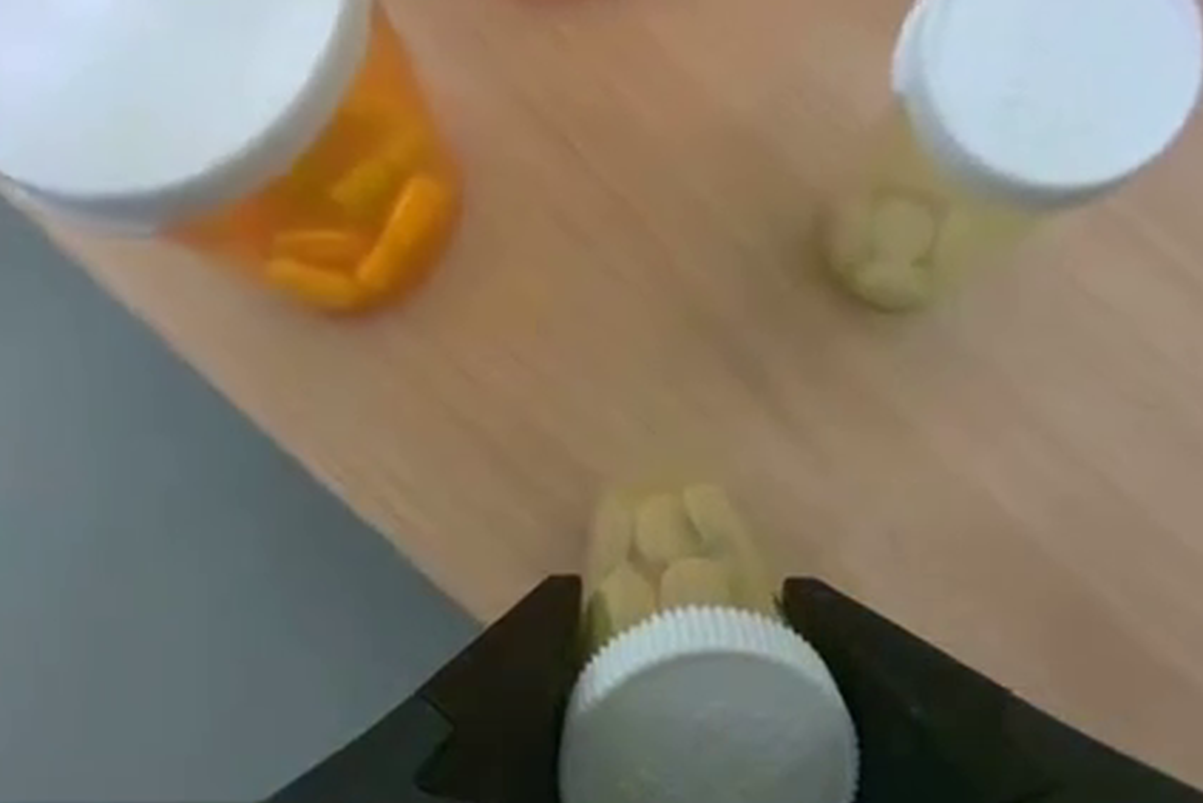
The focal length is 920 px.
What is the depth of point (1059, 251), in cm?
14.4
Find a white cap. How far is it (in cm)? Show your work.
Position in the image: (710, 736)
Edge pixels: (563, 751), (855, 751)
Size in the image = 855 - 563 = 292 px
Actual size ~ 2.5 cm
Depth = focal length * actual size / size in the image = 920 * 2.5 / 292 = 7.9 cm
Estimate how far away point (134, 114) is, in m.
0.084
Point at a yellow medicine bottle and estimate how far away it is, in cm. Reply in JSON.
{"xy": [168, 75], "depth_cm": 8.4}
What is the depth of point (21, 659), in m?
0.192
